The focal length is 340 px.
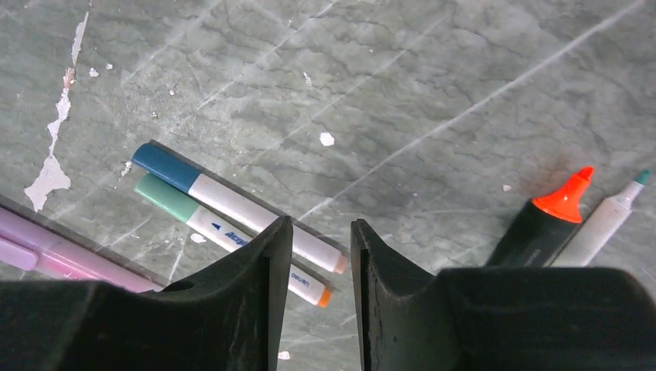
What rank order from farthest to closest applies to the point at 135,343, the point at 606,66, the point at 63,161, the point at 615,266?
the point at 615,266 > the point at 63,161 > the point at 606,66 > the point at 135,343

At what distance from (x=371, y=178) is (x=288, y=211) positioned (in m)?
0.048

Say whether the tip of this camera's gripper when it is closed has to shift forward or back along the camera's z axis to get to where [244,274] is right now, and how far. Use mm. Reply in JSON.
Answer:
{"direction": "back", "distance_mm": 66}

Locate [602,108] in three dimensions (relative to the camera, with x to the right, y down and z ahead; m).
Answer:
(0.127, -0.036, 0.157)

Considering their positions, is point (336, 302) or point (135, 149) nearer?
point (135, 149)

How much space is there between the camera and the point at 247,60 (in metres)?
0.150

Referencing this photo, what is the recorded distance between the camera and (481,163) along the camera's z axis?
0.170 m

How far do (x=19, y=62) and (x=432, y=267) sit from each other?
0.232 metres

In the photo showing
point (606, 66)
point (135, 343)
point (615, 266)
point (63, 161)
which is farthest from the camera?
point (615, 266)

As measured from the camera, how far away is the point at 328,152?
0.553 ft

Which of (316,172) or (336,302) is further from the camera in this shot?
(336,302)

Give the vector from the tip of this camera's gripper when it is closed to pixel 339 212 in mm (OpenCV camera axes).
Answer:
(9, -3, 34)

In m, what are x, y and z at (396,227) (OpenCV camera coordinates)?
(0.035, 0.024, 0.187)

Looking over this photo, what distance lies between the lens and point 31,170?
0.174 meters

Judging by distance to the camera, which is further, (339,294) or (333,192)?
(339,294)

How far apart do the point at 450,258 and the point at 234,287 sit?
154mm

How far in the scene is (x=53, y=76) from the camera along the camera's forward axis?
15.4 cm

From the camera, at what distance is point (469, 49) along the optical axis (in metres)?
0.147

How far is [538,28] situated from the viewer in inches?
5.64

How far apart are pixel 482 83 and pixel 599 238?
0.108 meters

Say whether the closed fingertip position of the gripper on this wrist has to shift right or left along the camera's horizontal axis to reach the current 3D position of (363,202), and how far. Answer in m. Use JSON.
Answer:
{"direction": "right", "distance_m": 0.021}

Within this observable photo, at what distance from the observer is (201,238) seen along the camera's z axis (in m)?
0.192

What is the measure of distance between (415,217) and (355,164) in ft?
0.151

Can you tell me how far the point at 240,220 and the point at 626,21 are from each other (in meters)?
0.199

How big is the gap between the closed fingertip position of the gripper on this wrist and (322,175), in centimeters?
3.4

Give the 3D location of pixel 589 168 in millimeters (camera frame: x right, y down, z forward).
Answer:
(123, -7, 160)

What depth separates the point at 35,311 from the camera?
0.032 meters
